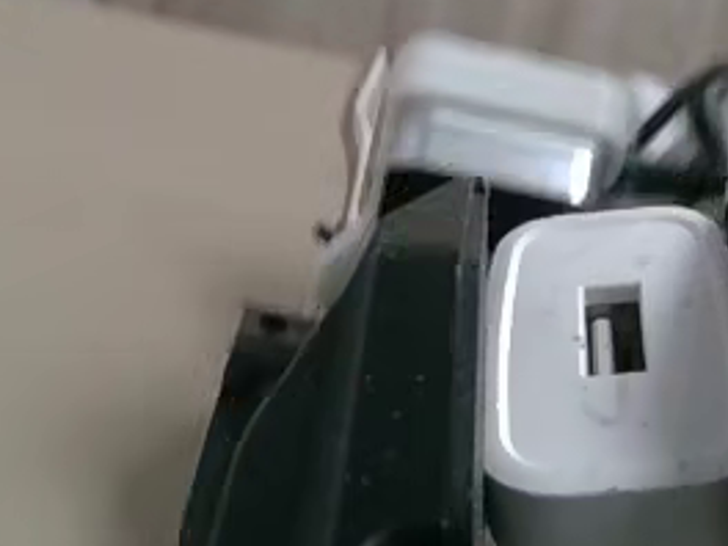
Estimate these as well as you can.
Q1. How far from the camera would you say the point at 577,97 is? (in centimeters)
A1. 19.5 cm.

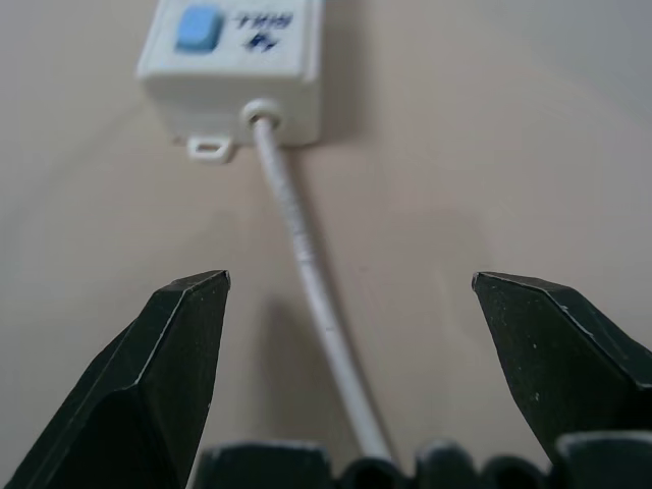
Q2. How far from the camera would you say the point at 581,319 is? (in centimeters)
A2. 6.8 cm.

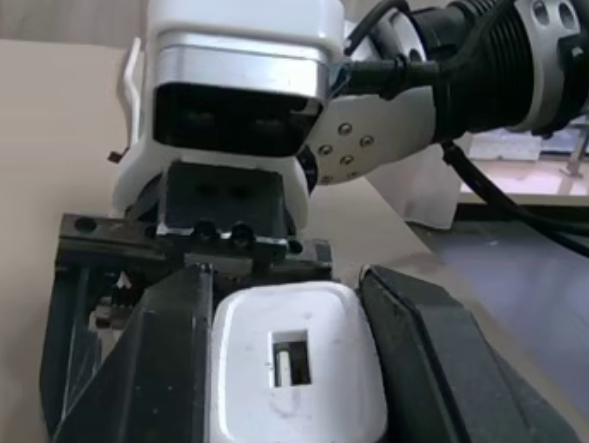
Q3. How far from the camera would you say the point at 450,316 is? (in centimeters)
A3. 8.0 cm.

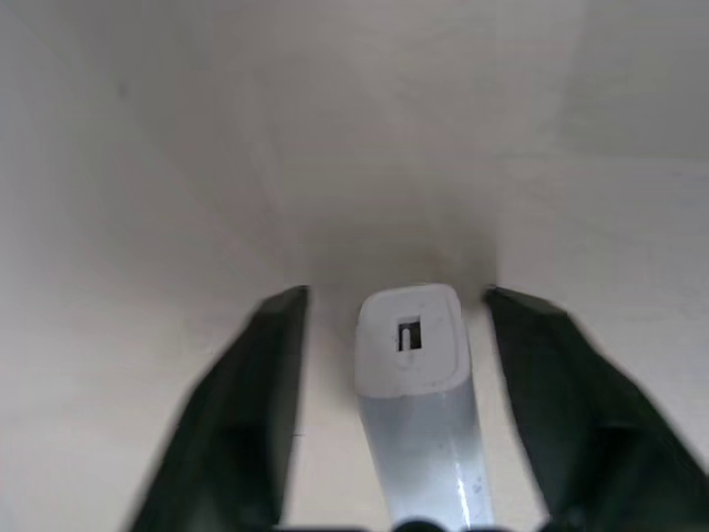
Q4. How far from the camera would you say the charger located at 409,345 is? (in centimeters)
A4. 9.0 cm.

